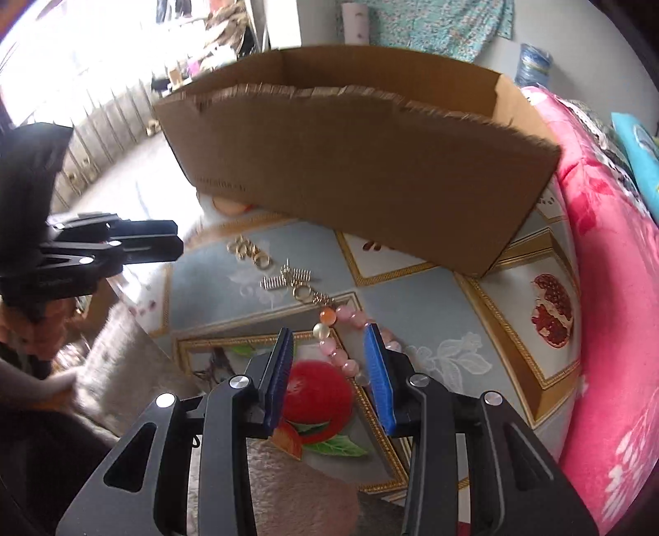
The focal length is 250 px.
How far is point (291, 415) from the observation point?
0.123m

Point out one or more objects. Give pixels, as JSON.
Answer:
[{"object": "pink bead bracelet", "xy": [342, 346]}, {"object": "pink blanket", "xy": [610, 289]}]

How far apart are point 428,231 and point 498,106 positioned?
0.634 feet

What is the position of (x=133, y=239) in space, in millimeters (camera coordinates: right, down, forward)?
(-122, -21, 125)

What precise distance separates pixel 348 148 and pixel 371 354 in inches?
4.08

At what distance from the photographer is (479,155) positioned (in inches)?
3.58

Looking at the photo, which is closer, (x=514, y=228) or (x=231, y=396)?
(x=231, y=396)

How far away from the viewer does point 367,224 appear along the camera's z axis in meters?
0.169

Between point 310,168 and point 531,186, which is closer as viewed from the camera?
point 531,186

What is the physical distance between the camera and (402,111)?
0.093 meters

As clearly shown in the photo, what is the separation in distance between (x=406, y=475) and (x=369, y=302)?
4.28 inches

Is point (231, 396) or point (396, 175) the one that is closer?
point (231, 396)

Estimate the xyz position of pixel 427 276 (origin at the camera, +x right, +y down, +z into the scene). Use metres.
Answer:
(0.069, 0.002, 0.165)

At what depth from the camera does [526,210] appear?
0.098 metres

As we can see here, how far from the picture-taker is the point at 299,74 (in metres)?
0.276

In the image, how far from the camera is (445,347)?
0.136m

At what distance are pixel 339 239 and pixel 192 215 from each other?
0.484 feet

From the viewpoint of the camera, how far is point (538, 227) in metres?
0.175
